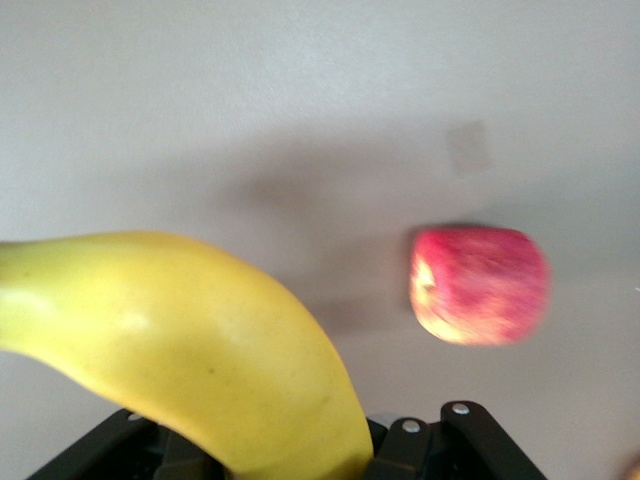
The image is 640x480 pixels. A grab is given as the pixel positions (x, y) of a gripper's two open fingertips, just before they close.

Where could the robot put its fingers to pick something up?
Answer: [[409, 330], [530, 221]]

